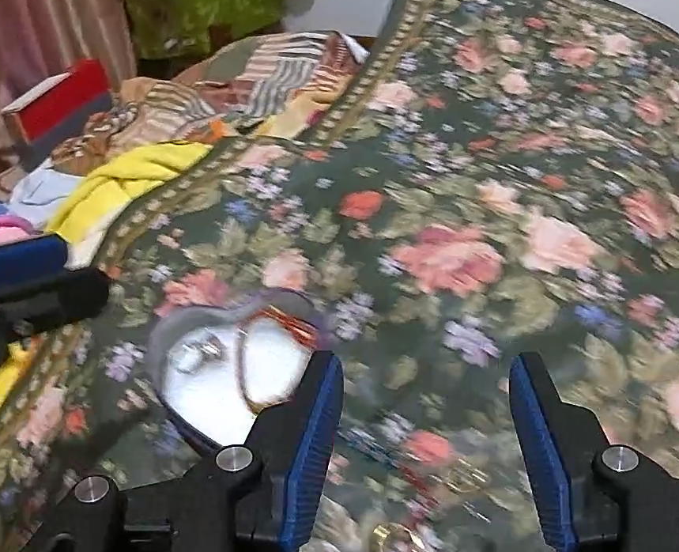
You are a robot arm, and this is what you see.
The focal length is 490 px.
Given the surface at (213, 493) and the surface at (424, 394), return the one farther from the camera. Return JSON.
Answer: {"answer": "surface at (424, 394)"}
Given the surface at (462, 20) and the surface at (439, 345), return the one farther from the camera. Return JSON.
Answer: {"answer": "surface at (462, 20)"}
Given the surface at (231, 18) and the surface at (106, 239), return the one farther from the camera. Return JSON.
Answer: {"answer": "surface at (231, 18)"}
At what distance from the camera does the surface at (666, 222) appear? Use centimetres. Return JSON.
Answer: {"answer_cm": 35.2}
